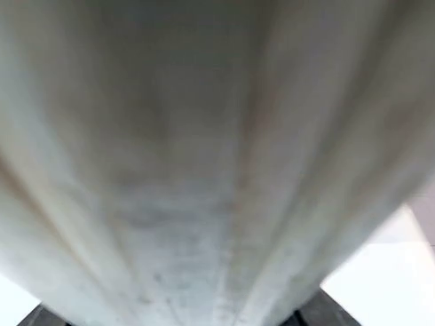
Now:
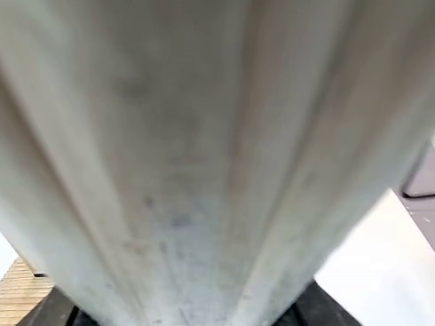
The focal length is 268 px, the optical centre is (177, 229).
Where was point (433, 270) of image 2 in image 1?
[417, 262]
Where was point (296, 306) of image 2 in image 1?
on the gripper
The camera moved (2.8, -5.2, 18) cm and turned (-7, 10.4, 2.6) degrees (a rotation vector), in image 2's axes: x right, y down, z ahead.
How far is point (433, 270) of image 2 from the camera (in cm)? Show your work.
Same point in image 1: (417, 262)
Lens distortion: small
Without the rotation = (417, 262) rotated by (7, -10.4, -2.6) degrees = (340, 218)
Disparity in x = 340 - 433 = -93 px
Pixels from centre = 340 - 177 = 163 px
Depth = (focal length * move right - pixels from centre * move ahead) / disparity = (268 * 2.8 - 163 * 18) / (-93) = (750.4 - 2934) / (-93) = -2183.6 / (-93) = 23.5 cm
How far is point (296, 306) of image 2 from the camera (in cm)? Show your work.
Same point in image 1: it moves with the camera, so can't triangulate
Depth ~ 6.2 cm
